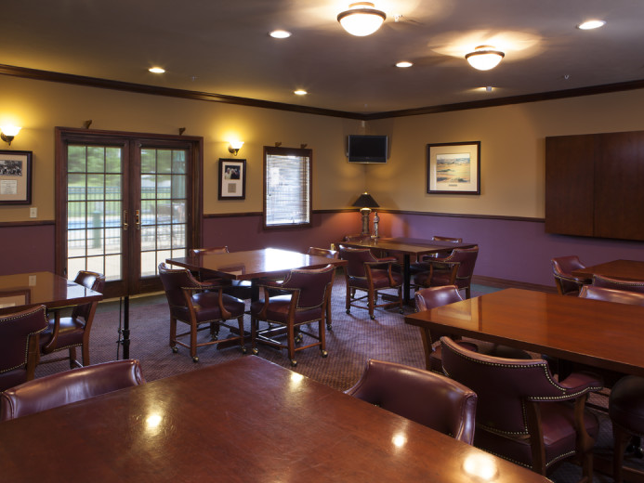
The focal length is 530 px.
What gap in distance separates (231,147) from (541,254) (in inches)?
183

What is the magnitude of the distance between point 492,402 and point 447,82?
211 inches

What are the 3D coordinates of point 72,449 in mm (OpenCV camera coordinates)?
(-614, 512, 1316)

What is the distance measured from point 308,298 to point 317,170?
483cm

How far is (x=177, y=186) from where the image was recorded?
7.37 metres

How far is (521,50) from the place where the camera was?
5141mm

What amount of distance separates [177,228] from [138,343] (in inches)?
103

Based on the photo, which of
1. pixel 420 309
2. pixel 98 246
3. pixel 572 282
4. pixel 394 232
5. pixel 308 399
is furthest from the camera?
pixel 394 232

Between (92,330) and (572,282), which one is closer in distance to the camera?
(572,282)

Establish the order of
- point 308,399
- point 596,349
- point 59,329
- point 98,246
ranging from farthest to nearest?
point 98,246
point 59,329
point 596,349
point 308,399

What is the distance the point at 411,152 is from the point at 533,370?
732 cm

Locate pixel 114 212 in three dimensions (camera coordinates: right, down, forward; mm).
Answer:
(-2644, -373, 6810)

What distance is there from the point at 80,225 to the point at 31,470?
5843 millimetres

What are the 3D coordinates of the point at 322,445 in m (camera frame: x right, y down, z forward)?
(0.00, 0.52, 1.35)

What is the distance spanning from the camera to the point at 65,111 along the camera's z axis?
6.25m

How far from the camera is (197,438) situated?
4.52 feet

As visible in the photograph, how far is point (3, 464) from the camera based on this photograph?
4.05 feet

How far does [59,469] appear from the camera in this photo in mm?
1216

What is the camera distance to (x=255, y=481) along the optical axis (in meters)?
1.17

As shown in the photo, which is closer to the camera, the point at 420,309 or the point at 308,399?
the point at 308,399

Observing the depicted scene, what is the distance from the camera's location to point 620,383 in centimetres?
262

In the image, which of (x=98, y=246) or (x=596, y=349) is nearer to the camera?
(x=596, y=349)

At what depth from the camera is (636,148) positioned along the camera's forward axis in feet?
20.9
